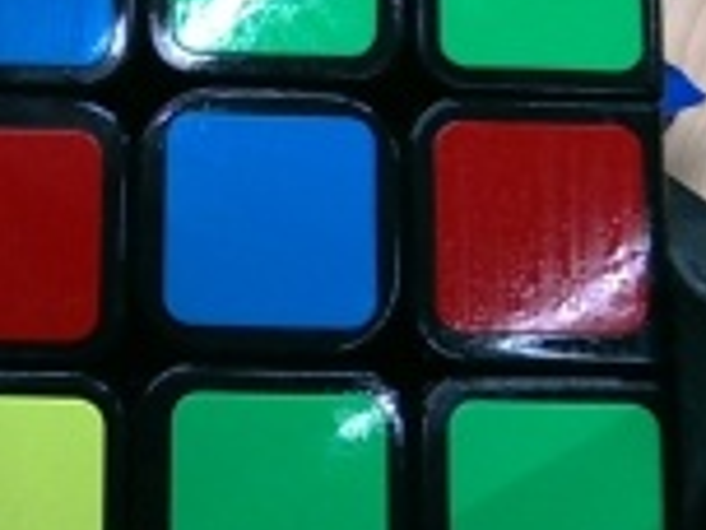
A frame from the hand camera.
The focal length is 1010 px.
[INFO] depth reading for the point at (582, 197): 0.083 m
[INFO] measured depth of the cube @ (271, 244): 0.077 m
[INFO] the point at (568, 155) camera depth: 0.083 m
